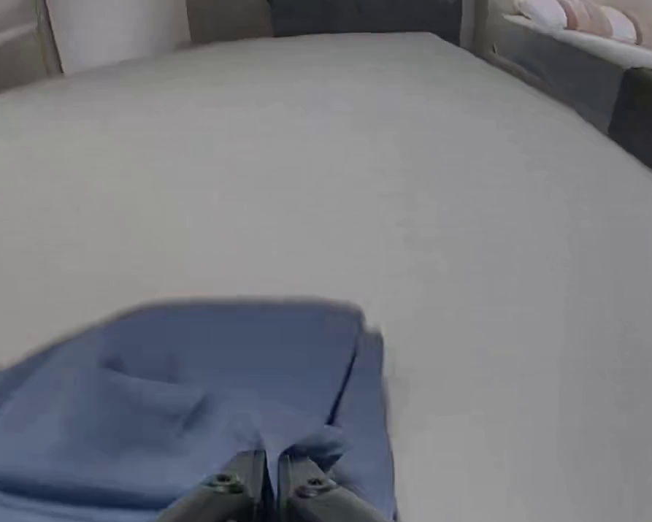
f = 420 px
From the look of it, pixel column 423, row 11 is 251.8 centimeters from the camera.
Pixel column 411, row 141 lies at roughly 47.6 centimeters from the camera.
Straight-line distance, pixel column 53, row 256 to pixel column 553, row 385: 39.1 centimeters.
Of pixel column 53, row 256 and pixel column 466, row 415, the camera is closer to pixel column 466, row 415.
Pixel column 62, row 155 has a depth from the camera of 50.3 centimeters.
The segment joining pixel column 423, row 11 and pixel column 305, row 4 has a length of 81.3 centimeters.
The camera's distance to pixel column 553, row 385 comes out to 21.2 centimeters.
A straight line from pixel column 466, row 415 to pixel column 62, row 155 would be 59.0 centimeters long.
